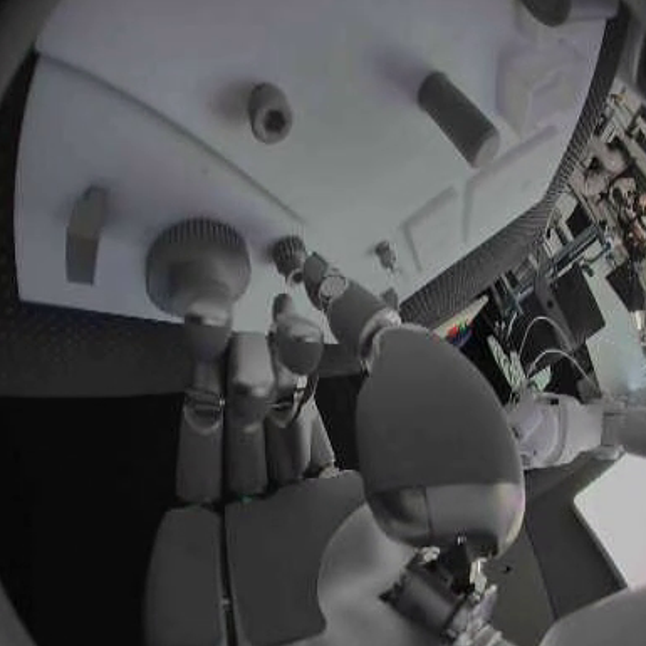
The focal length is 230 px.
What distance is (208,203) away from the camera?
9.7 cm

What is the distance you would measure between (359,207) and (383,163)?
0.109 ft

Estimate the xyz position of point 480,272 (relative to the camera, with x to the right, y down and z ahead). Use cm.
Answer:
(33.0, -9.1, 40.4)

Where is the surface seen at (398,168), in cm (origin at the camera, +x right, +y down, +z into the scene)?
(4.2, -7.2, 11.5)

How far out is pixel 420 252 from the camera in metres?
0.210

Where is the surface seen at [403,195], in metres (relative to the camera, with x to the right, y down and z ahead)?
(0.055, -0.072, 0.143)

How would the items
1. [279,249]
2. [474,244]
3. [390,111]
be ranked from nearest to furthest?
[390,111]
[279,249]
[474,244]

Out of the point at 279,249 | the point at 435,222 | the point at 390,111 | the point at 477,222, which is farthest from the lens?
the point at 477,222

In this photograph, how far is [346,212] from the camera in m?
0.139

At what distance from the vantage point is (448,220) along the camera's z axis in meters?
0.183

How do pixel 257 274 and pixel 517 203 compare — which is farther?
pixel 517 203

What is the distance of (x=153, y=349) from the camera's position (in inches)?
6.53

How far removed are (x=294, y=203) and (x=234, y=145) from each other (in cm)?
4.1

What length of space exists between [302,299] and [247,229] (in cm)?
9.3

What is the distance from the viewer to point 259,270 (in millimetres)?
153

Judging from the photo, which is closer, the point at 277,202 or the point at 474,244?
the point at 277,202

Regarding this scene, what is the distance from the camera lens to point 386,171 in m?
0.115

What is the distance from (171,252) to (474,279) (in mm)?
523

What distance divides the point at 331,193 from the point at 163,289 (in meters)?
0.098

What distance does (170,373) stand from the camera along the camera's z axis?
210 millimetres

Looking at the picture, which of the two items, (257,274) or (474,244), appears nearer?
(257,274)

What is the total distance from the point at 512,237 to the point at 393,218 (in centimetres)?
32.5

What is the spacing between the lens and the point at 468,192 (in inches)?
6.37
